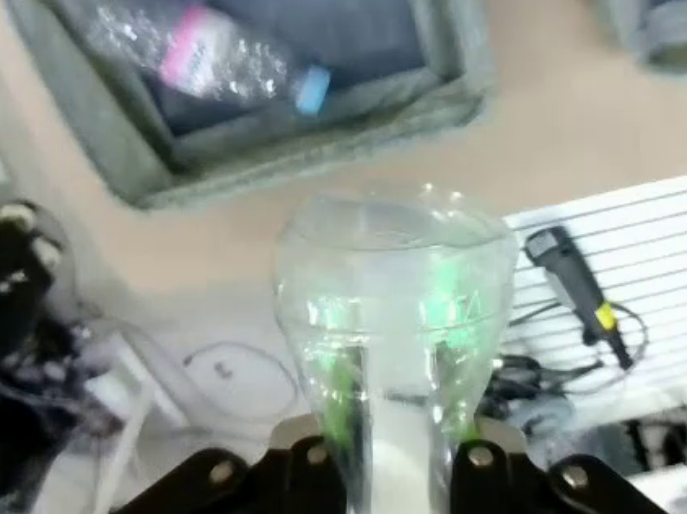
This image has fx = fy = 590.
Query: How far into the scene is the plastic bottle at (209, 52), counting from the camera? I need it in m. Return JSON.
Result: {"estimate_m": 0.367}
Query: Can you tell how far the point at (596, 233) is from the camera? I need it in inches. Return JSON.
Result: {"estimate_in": 25.4}
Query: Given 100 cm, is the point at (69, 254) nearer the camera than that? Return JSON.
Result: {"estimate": false}
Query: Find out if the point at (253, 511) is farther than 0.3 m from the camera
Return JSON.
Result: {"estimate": false}
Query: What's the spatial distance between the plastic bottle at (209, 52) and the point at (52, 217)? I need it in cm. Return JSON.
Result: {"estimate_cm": 147.9}
